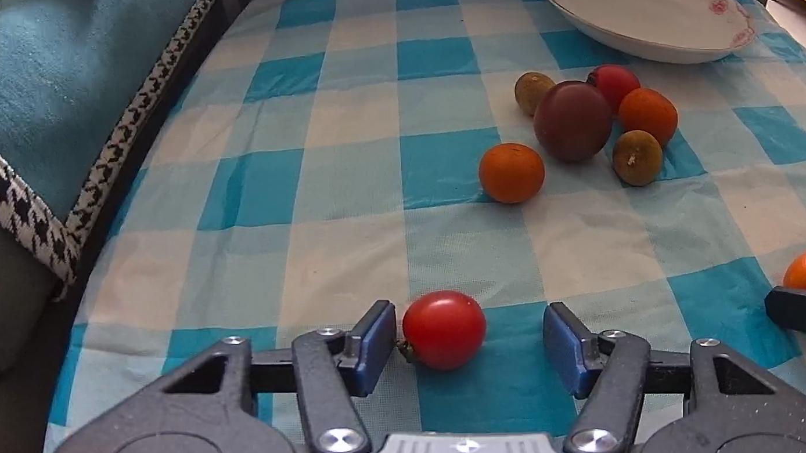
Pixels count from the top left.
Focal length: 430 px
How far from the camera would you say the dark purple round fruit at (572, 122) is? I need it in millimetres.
200 millimetres from the camera.
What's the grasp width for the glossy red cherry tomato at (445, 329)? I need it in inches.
My estimate is 1.1 inches.
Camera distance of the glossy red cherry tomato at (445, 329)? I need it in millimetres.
I'd say 138 millimetres.
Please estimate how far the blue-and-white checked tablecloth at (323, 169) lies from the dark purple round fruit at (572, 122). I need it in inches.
My estimate is 5.1 inches.
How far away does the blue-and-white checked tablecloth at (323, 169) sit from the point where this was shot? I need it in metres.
The depth is 0.218 metres.
